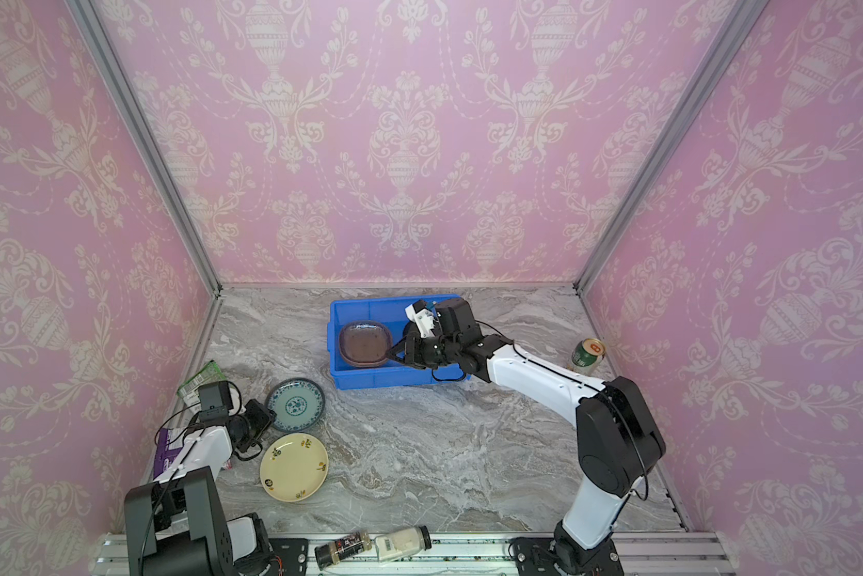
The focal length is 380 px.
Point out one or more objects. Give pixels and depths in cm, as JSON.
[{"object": "yellow floral plate", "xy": [293, 466], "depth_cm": 86.8}, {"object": "smoky glass plate", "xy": [362, 344], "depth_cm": 105.9}, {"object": "dark spice grinder bottle", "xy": [326, 555], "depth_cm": 73.1}, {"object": "white bottle black cap", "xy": [403, 543], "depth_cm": 74.6}]
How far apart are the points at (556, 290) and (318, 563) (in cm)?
101.9
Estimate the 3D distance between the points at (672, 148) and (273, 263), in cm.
108.3
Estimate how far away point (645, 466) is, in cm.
49.1
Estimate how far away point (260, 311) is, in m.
1.175
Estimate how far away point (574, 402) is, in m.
0.511
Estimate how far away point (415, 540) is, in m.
0.745
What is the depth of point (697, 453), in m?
0.826
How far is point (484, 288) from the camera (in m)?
1.235
